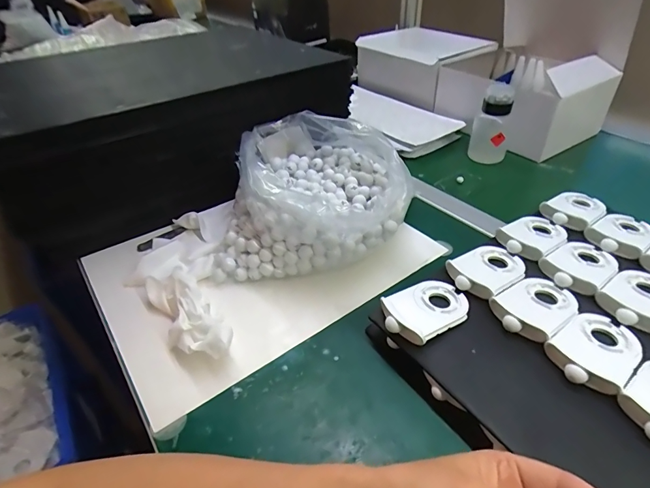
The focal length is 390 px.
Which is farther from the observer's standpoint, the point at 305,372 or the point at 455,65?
the point at 455,65

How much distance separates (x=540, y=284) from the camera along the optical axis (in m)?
0.40

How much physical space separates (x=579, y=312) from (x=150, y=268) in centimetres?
45.6

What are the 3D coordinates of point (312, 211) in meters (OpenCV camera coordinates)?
(-0.012, -0.033, 0.404)

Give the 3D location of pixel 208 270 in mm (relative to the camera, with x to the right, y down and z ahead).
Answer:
(-136, 31, 460)

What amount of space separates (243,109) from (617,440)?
1.688ft

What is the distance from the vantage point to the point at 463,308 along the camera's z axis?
381 mm

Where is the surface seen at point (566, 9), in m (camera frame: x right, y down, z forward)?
(0.468, -0.455, 0.766)

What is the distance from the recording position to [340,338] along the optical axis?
0.40 metres

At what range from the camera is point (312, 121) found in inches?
21.60

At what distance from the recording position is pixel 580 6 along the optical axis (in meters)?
0.76

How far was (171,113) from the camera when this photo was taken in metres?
0.46

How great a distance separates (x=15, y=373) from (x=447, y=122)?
2.916ft

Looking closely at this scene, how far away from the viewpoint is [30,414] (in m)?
0.65

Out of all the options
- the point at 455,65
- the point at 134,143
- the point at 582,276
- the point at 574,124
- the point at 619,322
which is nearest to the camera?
the point at 619,322

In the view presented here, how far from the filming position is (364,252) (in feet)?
1.50

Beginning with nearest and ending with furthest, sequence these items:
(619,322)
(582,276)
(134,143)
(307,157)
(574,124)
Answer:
(619,322)
(582,276)
(134,143)
(307,157)
(574,124)

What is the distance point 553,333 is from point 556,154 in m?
0.48

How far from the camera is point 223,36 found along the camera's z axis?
730 millimetres

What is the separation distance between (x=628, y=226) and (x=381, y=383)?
36.2cm

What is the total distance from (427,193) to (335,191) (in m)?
0.20

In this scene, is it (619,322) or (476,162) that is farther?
(476,162)

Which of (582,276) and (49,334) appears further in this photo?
(49,334)
